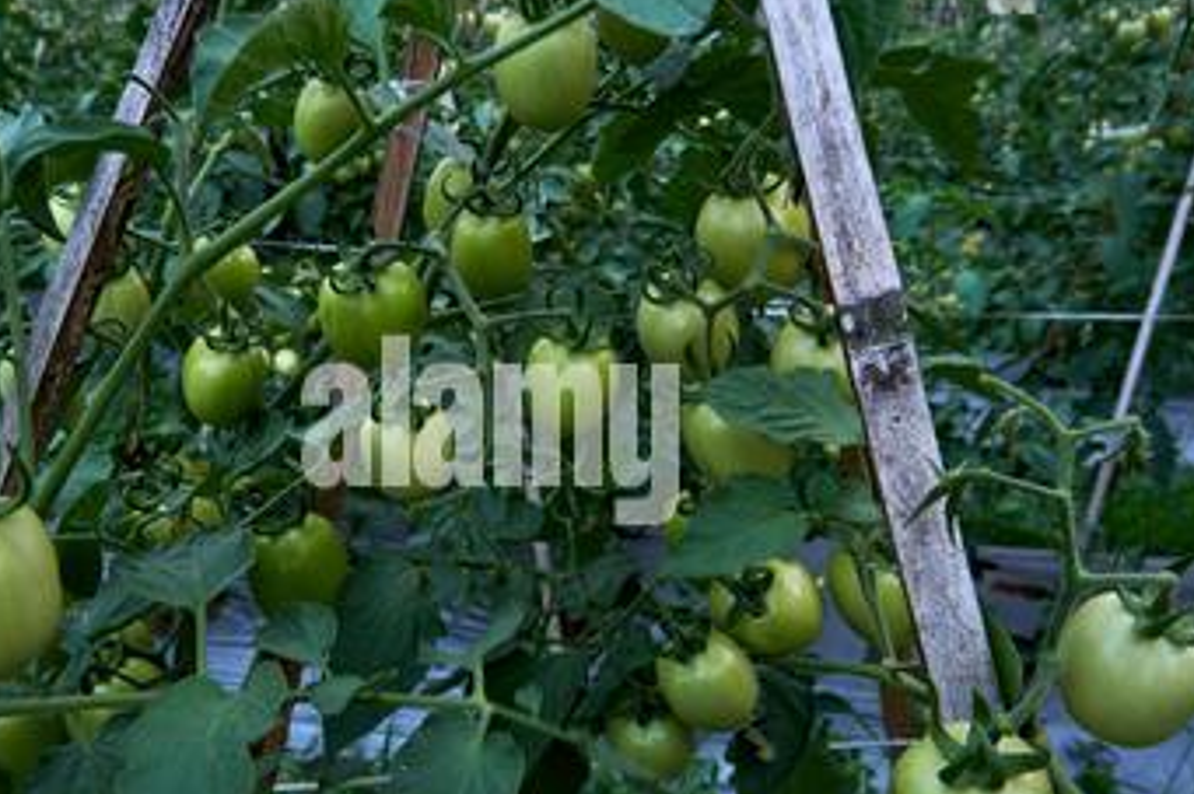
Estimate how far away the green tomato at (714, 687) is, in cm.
71.6
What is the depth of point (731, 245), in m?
0.761
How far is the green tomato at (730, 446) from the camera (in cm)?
70.8
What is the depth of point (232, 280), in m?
0.894
